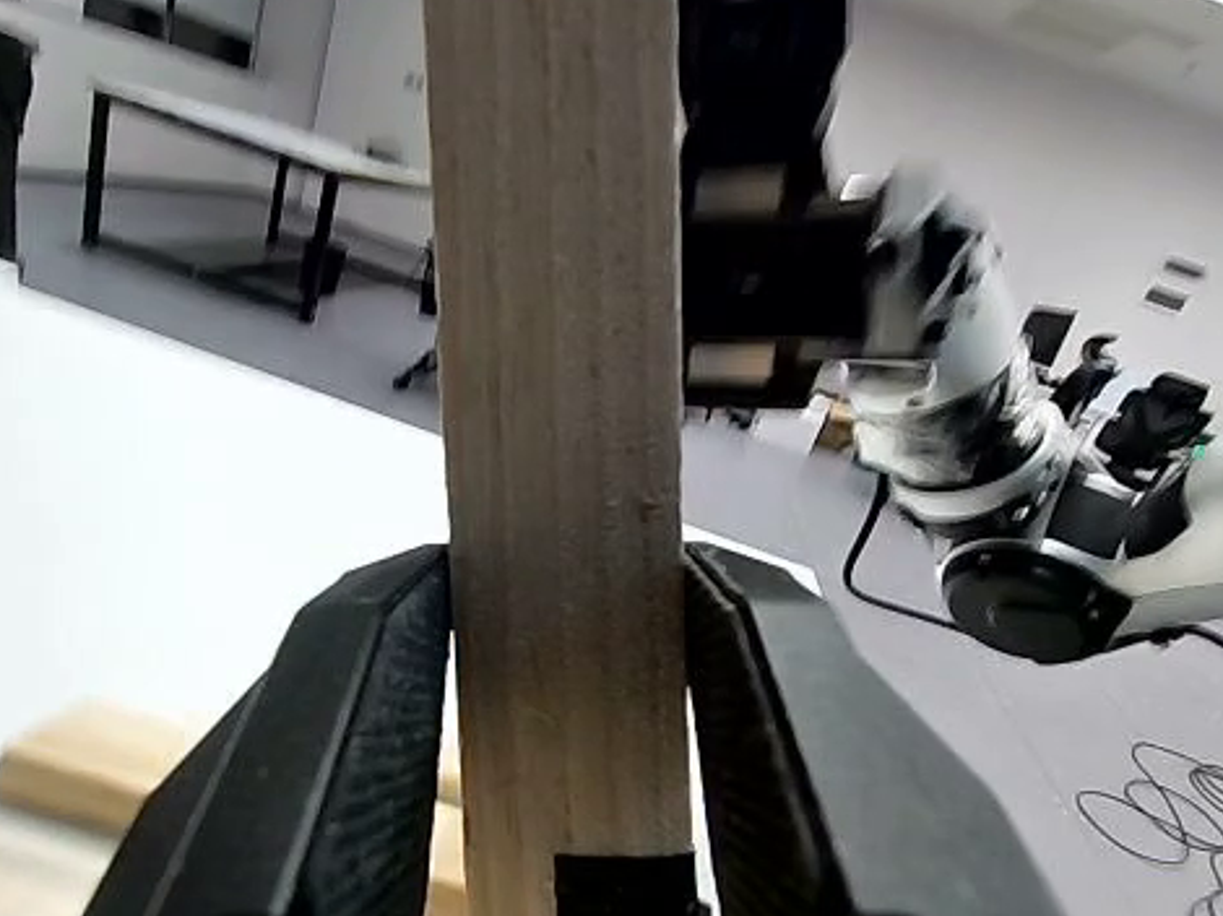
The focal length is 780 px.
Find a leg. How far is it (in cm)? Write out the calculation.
Pixel: (550, 357)
Edges: (443, 416), (680, 408)
Apparent size = sqrt((680 - 443)^2 + (416 - 408)^2) = 237 px
Actual size ≈ 2.6 cm
Distance from the camera = focal length * actual size / apparent size = 780 * 2.6 / 237 = 8.6 cm
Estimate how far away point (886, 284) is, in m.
0.242
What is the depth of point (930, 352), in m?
0.269
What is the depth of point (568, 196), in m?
0.085
